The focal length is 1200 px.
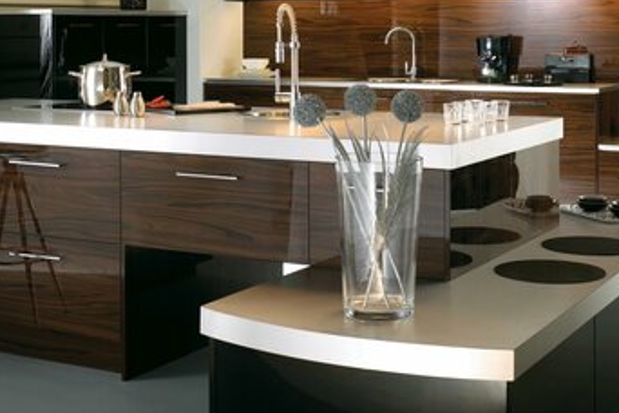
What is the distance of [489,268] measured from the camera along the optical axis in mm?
4212

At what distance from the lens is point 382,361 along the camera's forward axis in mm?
3292

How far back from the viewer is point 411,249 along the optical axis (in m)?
3.54

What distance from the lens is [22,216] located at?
4.91 metres

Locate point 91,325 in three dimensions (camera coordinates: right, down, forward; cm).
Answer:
(-86, 47, 478)

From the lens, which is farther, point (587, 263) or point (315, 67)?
point (315, 67)

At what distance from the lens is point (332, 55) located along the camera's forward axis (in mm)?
9419

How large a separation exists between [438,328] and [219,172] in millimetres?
1300

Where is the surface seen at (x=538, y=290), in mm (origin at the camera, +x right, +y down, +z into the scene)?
(743, 273, 3877)

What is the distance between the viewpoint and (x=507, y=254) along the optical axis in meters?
4.47

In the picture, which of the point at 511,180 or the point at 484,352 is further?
the point at 511,180

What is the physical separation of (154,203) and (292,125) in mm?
601

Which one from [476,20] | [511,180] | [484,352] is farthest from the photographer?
[476,20]

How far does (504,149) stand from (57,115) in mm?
2007

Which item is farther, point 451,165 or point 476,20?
point 476,20

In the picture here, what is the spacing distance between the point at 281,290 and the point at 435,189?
608mm

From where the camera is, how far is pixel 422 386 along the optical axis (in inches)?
129

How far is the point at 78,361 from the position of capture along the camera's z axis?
4888 millimetres

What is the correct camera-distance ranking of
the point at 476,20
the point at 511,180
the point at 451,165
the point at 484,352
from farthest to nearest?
the point at 476,20, the point at 511,180, the point at 451,165, the point at 484,352

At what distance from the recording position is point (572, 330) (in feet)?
12.0

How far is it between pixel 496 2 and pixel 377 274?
5599mm

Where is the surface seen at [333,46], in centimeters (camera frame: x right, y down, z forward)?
(19, -126, 940)

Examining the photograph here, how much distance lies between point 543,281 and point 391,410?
0.94m
